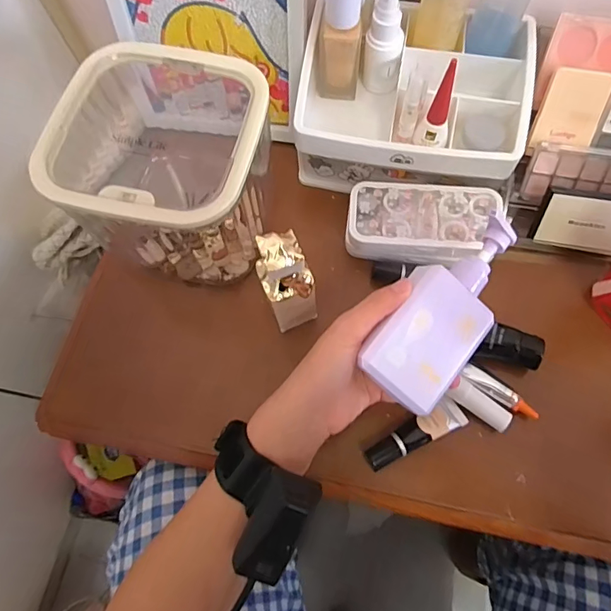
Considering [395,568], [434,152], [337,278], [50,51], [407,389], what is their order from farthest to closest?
1. [395,568]
2. [50,51]
3. [337,278]
4. [434,152]
5. [407,389]

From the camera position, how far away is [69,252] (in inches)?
19.38

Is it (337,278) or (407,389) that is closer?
(407,389)

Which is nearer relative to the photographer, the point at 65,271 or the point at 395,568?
the point at 65,271

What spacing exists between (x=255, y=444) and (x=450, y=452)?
0.167 m

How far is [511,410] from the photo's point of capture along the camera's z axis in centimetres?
36.7

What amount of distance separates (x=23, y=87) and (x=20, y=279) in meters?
0.208

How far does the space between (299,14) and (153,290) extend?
0.910 feet

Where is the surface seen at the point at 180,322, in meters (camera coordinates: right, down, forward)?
(-0.114, 0.014, 0.423)

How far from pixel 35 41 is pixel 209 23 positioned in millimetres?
225

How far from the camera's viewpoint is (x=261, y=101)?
1.065 ft

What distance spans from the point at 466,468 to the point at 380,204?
234 millimetres

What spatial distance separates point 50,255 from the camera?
19.00 inches

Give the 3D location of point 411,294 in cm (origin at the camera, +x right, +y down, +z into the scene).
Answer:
(7.3, -0.8, 30.8)

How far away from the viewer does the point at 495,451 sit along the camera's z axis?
0.372 meters

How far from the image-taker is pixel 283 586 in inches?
16.72

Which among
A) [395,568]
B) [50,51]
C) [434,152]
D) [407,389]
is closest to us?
[407,389]

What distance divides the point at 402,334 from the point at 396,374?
2.7cm

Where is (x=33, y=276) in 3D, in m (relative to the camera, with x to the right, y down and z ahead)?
(-0.307, -0.035, 0.524)

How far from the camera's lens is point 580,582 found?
1.230 ft

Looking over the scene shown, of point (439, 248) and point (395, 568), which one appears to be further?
point (395, 568)

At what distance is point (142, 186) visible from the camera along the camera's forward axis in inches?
18.29

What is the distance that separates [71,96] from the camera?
0.327m
